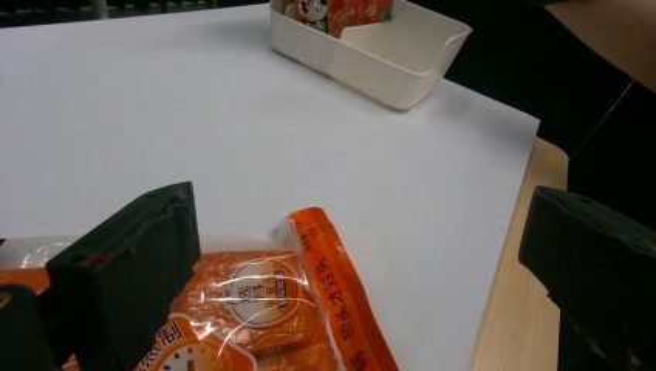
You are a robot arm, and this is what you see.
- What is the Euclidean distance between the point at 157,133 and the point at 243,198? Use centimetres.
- Approx. 9.7 centimetres
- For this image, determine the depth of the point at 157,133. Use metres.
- Approx. 0.266 metres
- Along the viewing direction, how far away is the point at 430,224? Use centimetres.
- Approx. 26.1 centimetres
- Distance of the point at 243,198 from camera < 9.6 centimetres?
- Nope
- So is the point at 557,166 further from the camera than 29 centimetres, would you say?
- Yep
